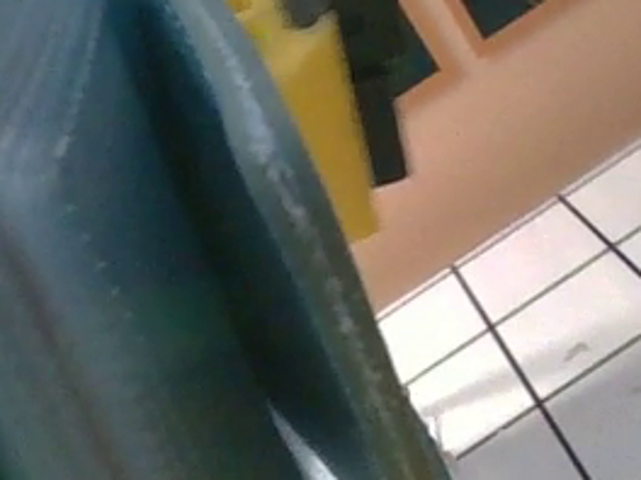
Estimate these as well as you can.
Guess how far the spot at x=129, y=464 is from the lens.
Somewhere near 0.087 m.
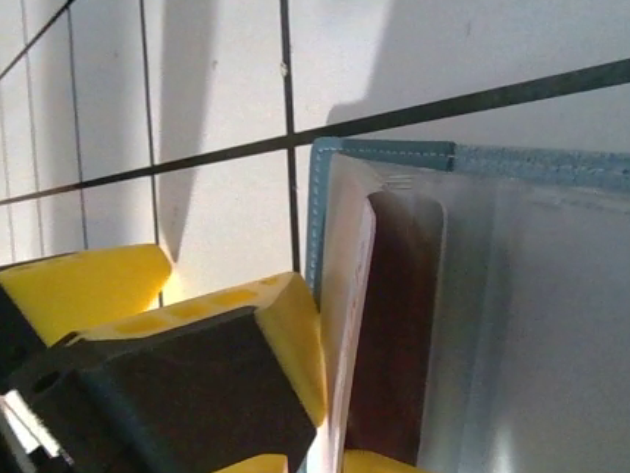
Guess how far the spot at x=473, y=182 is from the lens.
Somewhere near 0.120 m.
